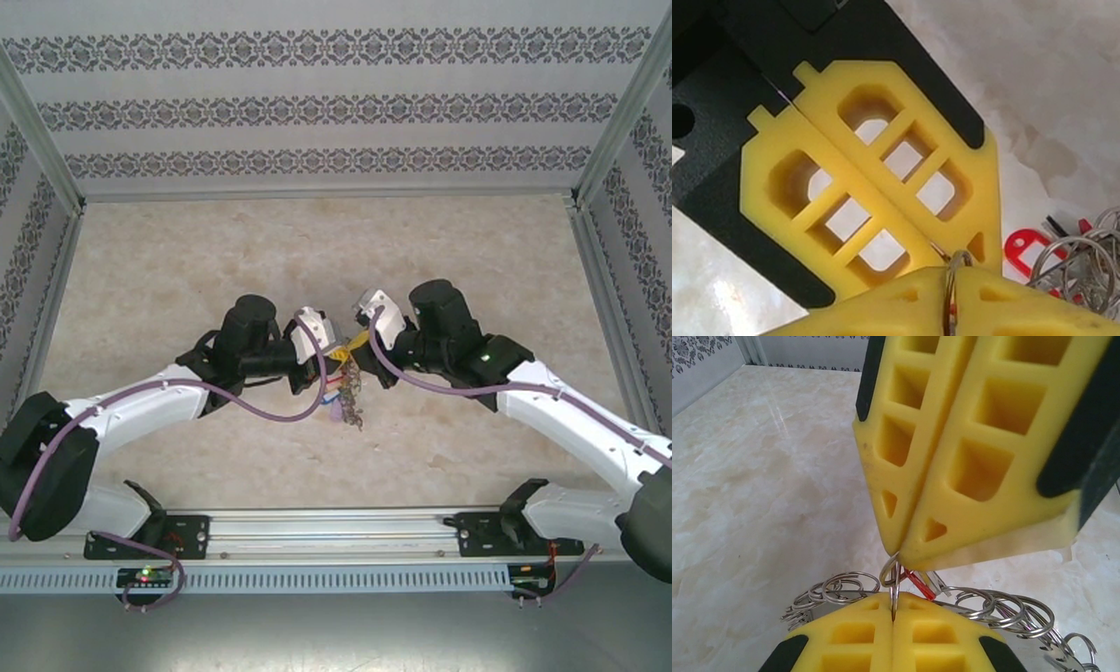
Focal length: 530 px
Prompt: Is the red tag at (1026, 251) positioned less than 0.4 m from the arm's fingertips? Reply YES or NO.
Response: YES

